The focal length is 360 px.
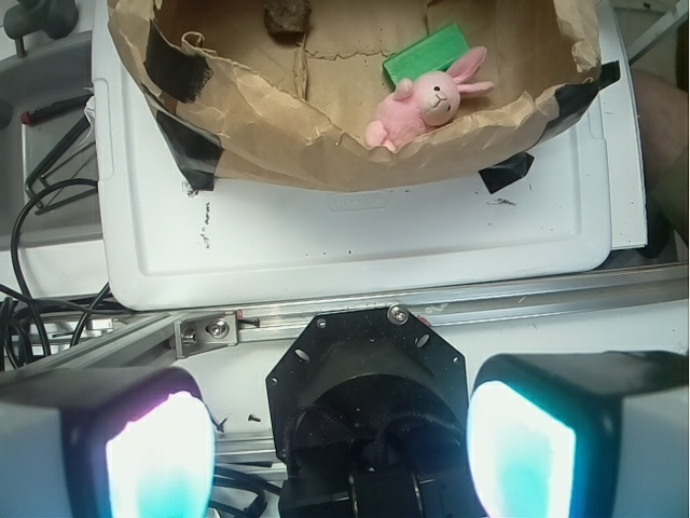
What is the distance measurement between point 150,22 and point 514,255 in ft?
0.943

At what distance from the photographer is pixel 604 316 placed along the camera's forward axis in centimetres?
28.4

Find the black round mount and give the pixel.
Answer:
(367, 378)

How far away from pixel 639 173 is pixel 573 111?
0.618 feet

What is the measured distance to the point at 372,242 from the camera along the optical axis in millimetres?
290

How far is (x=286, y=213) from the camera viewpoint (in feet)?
0.961

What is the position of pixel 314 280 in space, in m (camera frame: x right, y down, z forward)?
(-0.011, 0.013, 0.292)

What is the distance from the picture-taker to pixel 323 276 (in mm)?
291

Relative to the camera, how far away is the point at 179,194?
0.971 ft

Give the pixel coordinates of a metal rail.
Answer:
(431,313)

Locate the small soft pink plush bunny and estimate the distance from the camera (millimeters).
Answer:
(423, 106), 244 millimeters

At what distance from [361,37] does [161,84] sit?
7.14 inches

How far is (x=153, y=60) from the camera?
0.546 feet

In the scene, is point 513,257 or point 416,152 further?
point 513,257

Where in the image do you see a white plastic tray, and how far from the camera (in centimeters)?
(356,233), 29.1 centimeters

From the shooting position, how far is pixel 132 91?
0.966 ft

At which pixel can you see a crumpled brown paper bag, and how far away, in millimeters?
(325, 162), 170 millimeters

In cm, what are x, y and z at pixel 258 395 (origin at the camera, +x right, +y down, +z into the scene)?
(-6.0, 11.3, 30.4)

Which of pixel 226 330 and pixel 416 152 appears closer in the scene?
pixel 416 152

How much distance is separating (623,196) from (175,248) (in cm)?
37.9

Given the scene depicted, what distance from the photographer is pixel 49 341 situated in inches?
12.33
